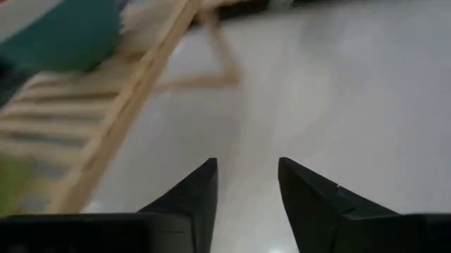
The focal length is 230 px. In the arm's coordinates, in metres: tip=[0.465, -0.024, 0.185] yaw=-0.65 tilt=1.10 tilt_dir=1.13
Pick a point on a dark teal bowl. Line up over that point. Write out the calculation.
Dark teal bowl: at (69, 39)
Spot straight below the gripper: (305, 251)
Offset right in the picture ≈ -0.164 m
Offset up in the picture ≈ 0.159 m
Picture right, in the arm's axes = (cos(yaw), sin(yaw)) = (cos(-0.65), sin(-0.65)) = (0.796, -0.605)
Picture up, in the arm's axes = (-sin(yaw), cos(yaw)) = (0.605, 0.796)
Move = offset right × picture right + offset up × picture up = -0.164 × (0.796, -0.605) + 0.159 × (0.605, 0.796) = (-0.034, 0.226) m
Goal = tip + move = (0.465, -0.024) + (-0.034, 0.226) = (0.431, 0.202) m
Length of the move = √((-0.034)² + 0.226²) = 0.229 m
Lined up to begin with (within 0.02 m)? 0.229 ≥ 0.02, so no
